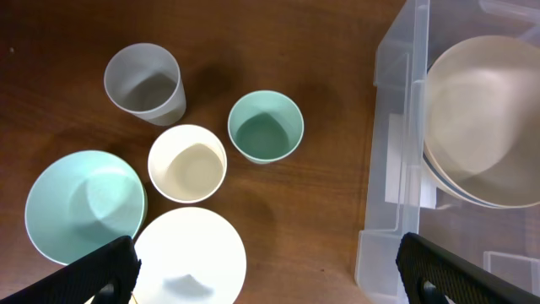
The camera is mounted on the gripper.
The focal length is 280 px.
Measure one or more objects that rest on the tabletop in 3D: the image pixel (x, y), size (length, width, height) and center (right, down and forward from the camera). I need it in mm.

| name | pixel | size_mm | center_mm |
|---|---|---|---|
| white cup | [143, 80] | [78, 76, 86] | [-135, -70, 324] |
| white cup | [187, 164] | [79, 69, 79] | [-90, 16, 314] |
| green cup | [266, 127] | [76, 70, 79] | [-7, -24, 330] |

